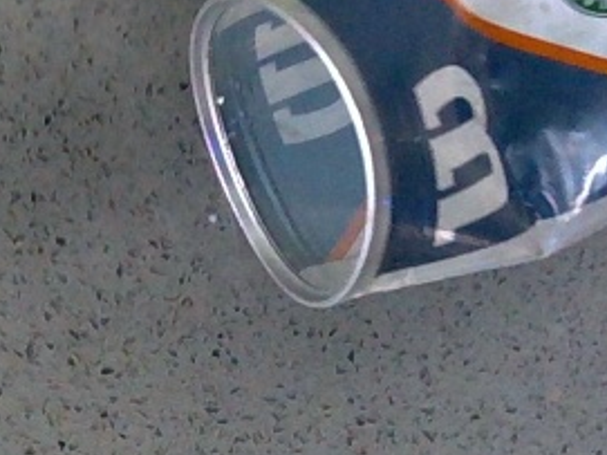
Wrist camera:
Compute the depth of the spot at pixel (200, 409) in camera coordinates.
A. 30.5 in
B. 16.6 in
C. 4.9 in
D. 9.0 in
D.
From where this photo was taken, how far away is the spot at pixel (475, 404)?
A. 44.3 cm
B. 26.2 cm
B.
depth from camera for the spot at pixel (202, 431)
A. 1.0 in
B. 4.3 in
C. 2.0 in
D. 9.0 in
D.
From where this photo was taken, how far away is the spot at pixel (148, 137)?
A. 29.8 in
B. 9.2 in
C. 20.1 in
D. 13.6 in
B.
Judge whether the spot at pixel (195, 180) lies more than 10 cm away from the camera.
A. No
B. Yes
B.
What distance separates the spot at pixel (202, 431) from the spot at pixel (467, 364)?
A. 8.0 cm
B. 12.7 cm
A.
